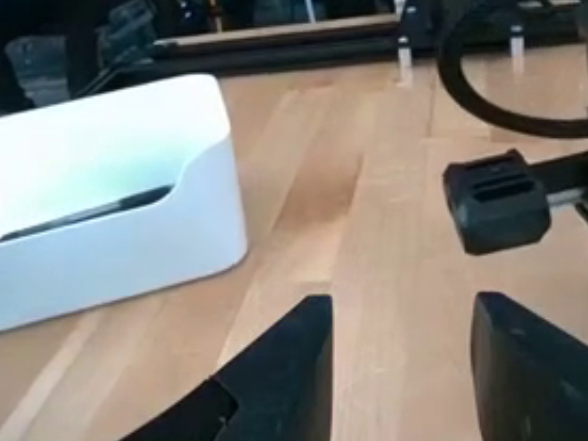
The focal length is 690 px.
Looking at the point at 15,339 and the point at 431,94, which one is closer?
the point at 15,339

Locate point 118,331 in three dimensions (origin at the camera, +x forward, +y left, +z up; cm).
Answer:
(38.2, 9.4, -6.0)

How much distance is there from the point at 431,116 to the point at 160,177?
8.61 inches

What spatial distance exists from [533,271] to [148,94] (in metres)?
0.277

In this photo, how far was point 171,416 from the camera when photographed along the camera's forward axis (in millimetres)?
67

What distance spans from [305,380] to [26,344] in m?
0.347

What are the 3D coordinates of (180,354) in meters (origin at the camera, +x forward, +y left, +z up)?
(0.353, 0.057, -0.067)

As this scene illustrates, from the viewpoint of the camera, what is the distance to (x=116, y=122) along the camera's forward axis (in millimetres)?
479

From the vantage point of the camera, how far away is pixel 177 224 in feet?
1.260

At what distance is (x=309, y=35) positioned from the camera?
0.749m

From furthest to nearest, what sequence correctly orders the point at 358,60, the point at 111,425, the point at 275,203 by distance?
the point at 358,60, the point at 275,203, the point at 111,425

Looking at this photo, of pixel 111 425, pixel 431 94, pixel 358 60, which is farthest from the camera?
pixel 358 60

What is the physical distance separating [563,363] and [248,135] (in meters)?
0.521

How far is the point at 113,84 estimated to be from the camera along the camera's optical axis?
75.1 cm

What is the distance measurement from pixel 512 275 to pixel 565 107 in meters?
0.223

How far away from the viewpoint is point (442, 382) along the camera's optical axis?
11.88 inches

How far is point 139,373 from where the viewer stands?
34.6 centimetres

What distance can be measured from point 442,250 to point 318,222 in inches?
3.42

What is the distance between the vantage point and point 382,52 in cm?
68.9

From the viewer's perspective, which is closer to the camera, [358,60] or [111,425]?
[111,425]

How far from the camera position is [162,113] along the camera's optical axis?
18.82 inches

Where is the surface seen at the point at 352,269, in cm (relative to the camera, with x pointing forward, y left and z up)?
(39.0, -3.4, -2.8)

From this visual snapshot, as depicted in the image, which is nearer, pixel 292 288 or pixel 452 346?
pixel 452 346
